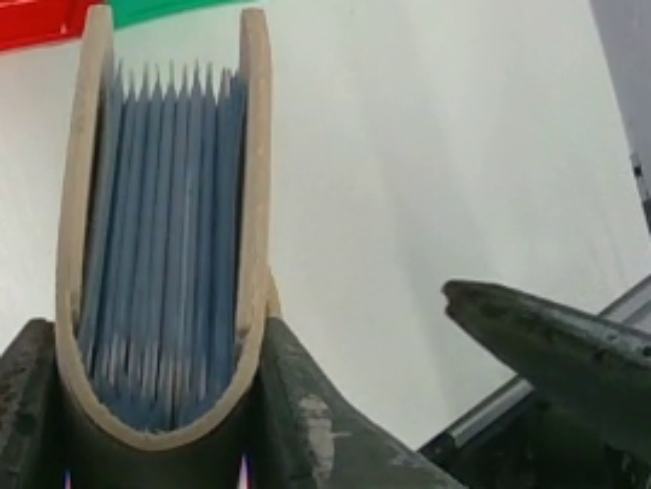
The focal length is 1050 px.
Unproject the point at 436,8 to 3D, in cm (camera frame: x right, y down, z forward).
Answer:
(6.8, -15.1, 68.1)

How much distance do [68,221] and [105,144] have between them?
12 millimetres

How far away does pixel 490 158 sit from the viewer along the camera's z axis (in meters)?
0.708

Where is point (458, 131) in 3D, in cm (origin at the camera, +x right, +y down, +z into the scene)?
(8.1, -7.2, 68.6)

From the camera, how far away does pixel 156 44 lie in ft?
1.649

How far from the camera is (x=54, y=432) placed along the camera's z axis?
0.112 metres

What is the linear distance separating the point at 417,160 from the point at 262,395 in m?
0.545

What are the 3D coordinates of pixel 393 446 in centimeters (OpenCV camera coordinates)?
(0.6, 1.8, 9.8)

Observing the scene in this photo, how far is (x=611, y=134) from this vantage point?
0.835 meters

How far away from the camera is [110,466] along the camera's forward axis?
0.384ft

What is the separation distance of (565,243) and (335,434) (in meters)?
0.686

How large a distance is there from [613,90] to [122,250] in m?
0.765

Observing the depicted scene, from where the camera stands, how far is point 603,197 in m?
0.816

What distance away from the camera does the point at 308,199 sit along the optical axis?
576 millimetres

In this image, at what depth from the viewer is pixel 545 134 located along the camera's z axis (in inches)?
30.05

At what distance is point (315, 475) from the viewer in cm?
9.0
